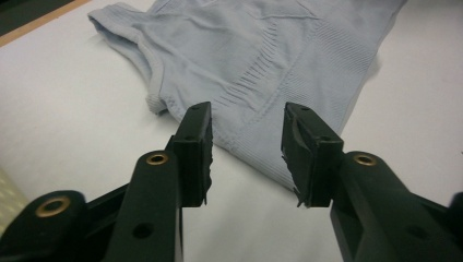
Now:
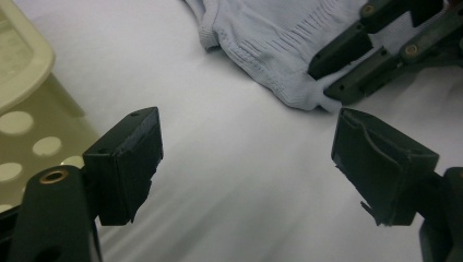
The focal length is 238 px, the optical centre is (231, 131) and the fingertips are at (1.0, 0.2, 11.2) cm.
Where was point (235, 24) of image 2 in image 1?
[181, 88]
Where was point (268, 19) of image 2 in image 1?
[213, 73]
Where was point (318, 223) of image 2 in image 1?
out of view
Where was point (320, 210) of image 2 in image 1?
out of view
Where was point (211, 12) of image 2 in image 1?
[157, 78]
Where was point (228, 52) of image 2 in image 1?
[178, 118]
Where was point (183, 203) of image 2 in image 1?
out of view
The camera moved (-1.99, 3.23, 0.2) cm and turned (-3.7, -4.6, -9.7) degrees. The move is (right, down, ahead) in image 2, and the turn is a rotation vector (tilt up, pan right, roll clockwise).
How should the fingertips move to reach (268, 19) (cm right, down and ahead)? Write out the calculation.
In image 1: (213, 73)
Lens distortion: small
With the camera's turn undone = (213, 73) rotated by (3.7, 4.6, 9.7) degrees = (243, 56)
Parallax in y = 56 − 19 = 37 px
Pixels from centre = 56 − 131 = -75 px
Depth = (focal length × move down − pixels from centre × move ahead) / parallax = (238 × 3.23 − (-75) × 0.2) / 37 = (768.74 − (-15)) / 37 = 783.74 / 37 = 21.2 cm
Right of the camera = (x − centre x) × depth / focal length = (268 − 231) × 21.2 / 238 = 3.3 cm
Down from the camera = (y − centre y) × depth / focal length = (19 − 131) × 21.2 / 238 = -10.0 cm
Offset = (right, down, depth) − fingertips = (3.3, -10.0, 21.2) − (1.0, 0.2, 11.2) = (2.3, -10.2, 10.0) cm
Between the fingers? no
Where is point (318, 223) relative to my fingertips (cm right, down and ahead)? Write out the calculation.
In image 1: out of view, so can't triangulate
Depth by eye ≈ 12.0 cm
Right of the camera = (x − centre x) × depth / focal length = (318 − 231) × 12.0 / 238 = 4.4 cm
Down from the camera = (y − centre y) × depth / focal length = (223 − 131) × 12.0 / 238 = 4.6 cm
Offset = (right, down, depth) − fingertips = (4.4, 4.6, 12.0) − (1.0, 0.2, 11.2) = (3.4, 4.4, 0.8) cm
Between the fingers? no
